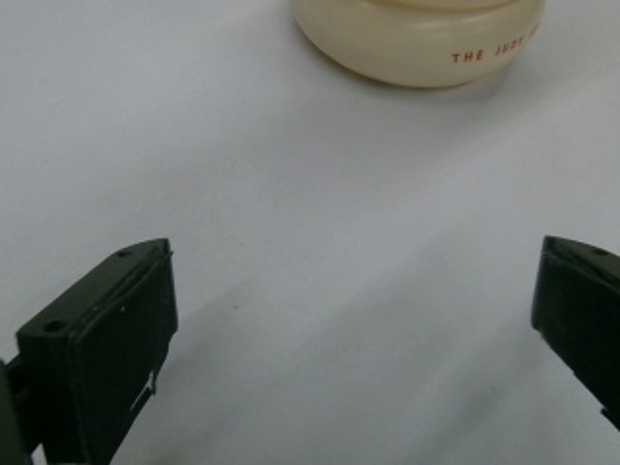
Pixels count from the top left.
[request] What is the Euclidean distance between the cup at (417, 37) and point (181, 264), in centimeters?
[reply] The distance is about 10.7cm.
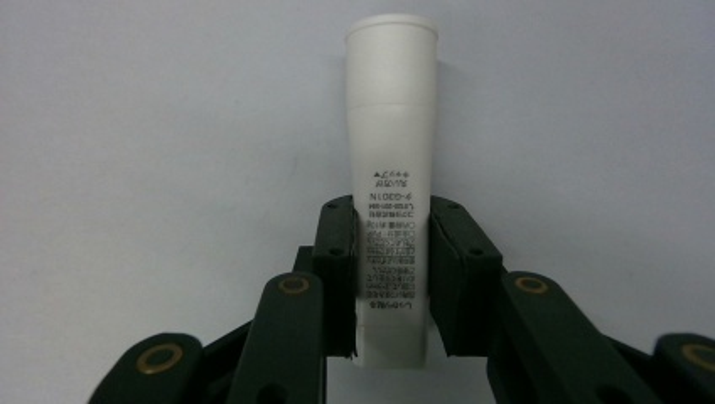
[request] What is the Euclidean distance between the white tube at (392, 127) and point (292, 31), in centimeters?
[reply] The distance is about 6.3cm.
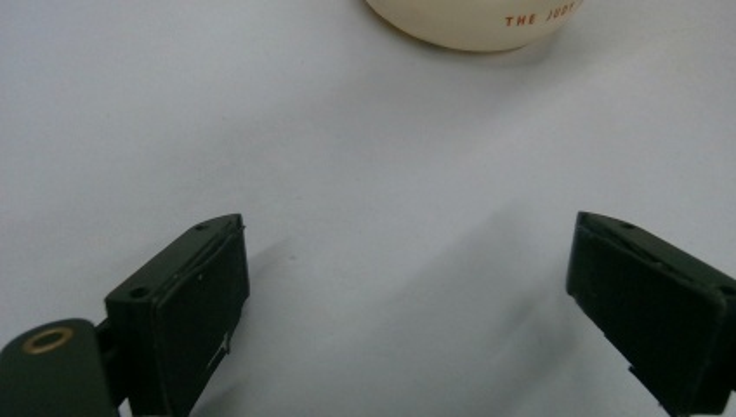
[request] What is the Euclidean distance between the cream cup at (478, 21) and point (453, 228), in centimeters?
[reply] The distance is about 7.6cm.
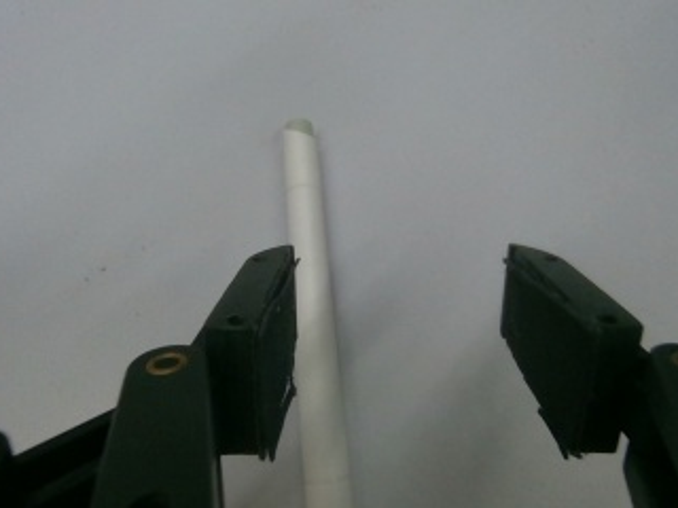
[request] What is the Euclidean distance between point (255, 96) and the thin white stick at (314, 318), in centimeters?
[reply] The distance is about 9.6cm.
